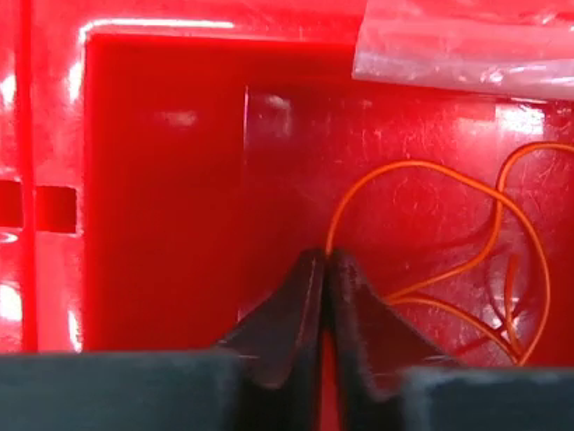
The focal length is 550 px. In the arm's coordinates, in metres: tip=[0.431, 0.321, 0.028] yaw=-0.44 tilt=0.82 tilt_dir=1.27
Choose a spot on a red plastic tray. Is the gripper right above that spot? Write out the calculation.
Red plastic tray: pixel (115, 149)
Going straight down, the gripper lands at: (327, 262)
Error right in the image ≈ -0.024 m
Error up in the image ≈ 0.030 m
Image right, in the arm's axes = (cos(yaw), sin(yaw)) = (cos(-0.44), sin(-0.44)) = (0.905, -0.426)
Image up, in the arm's axes = (-sin(yaw), cos(yaw)) = (0.426, 0.905)
Move = error right × image right + error up × image up = -0.024 × (0.905, -0.426) + 0.030 × (0.426, 0.905) = (-0.009, 0.037) m
New position = tip + move = (0.431, 0.321) + (-0.009, 0.037) = (0.422, 0.358) m
Length of the move = √((-0.009)² + 0.037²) = 0.038 m
Lined up (within 0.02 m)? 0.038 ≥ 0.02, so no
